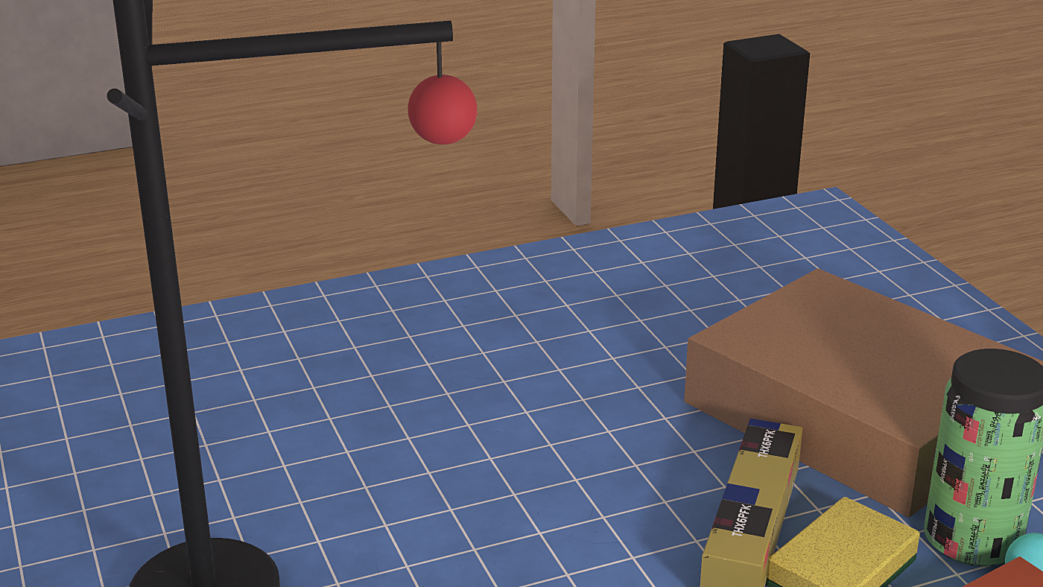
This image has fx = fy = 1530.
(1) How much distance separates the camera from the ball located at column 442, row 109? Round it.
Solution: 92 cm
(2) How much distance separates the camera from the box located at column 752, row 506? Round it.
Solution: 112 cm
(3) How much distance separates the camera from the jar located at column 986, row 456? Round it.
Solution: 107 cm
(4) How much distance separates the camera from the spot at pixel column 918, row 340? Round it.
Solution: 128 cm
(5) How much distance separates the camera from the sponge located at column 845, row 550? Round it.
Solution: 109 cm
